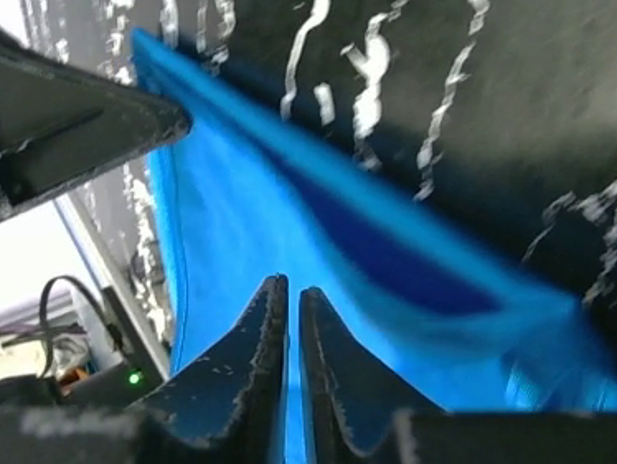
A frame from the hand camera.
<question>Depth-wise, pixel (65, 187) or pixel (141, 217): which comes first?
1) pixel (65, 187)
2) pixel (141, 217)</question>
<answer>1) pixel (65, 187)</answer>
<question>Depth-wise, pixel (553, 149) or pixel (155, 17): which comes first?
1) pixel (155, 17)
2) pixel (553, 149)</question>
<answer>2) pixel (553, 149)</answer>
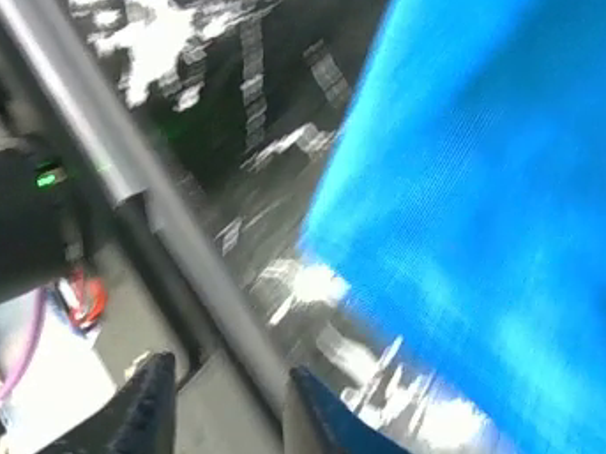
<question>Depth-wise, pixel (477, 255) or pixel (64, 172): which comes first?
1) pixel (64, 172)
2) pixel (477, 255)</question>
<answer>2) pixel (477, 255)</answer>
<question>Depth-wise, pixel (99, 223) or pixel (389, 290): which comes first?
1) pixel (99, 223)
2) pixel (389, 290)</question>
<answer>2) pixel (389, 290)</answer>
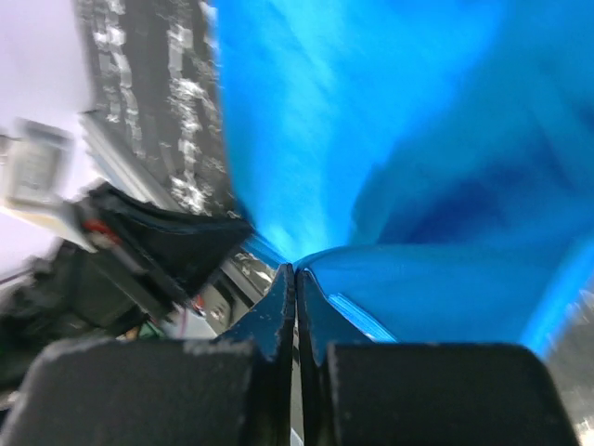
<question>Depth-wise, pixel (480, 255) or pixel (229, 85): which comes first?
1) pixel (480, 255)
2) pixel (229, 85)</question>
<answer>1) pixel (480, 255)</answer>
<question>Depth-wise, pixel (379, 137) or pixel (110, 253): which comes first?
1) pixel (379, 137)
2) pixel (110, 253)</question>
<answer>1) pixel (379, 137)</answer>
